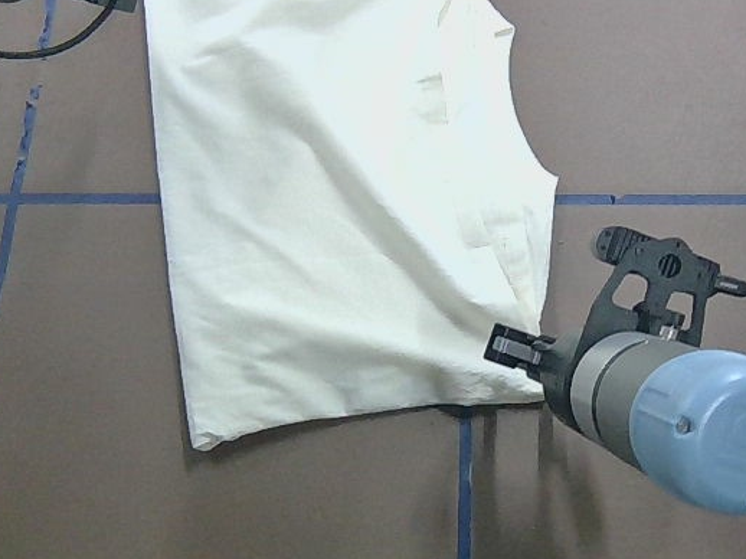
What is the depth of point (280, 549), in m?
0.789
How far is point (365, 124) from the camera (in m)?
0.911
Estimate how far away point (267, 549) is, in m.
0.788
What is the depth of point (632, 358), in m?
0.556
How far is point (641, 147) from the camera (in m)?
0.923
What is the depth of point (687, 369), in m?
0.493
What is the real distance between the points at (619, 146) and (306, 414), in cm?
37.2
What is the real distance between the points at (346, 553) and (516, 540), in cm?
13.4
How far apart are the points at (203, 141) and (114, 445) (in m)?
0.277
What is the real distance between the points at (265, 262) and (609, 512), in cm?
35.3
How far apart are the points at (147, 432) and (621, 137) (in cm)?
48.8
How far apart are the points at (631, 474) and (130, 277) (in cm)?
45.7
